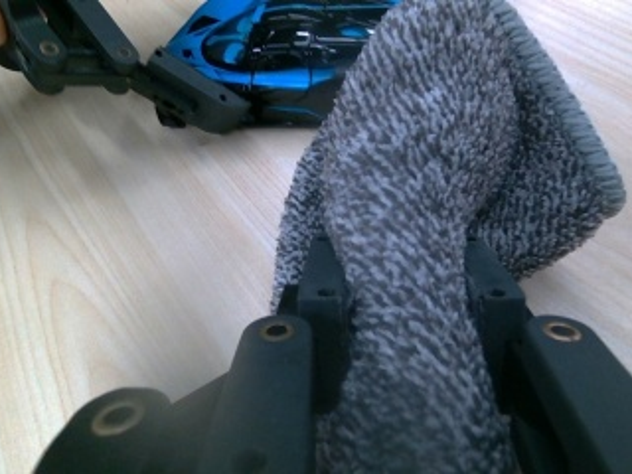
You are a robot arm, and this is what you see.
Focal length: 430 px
* **farther from lens, point (x=269, y=232) or point (x=504, y=87):** point (x=269, y=232)
* **point (x=445, y=93) ↔ point (x=269, y=232) distance (centimeters):** 9.6
* **lens-to-point (x=508, y=344) distance (centimeters):** 7.1
* **Euclidean distance point (x=350, y=279) to point (x=143, y=455) (centimeters):** 4.1
* **point (x=44, y=267) range from camera (centimeters):** 18.3
* **point (x=445, y=93) rearward offset from point (x=143, y=455) (centimeters):** 2.9
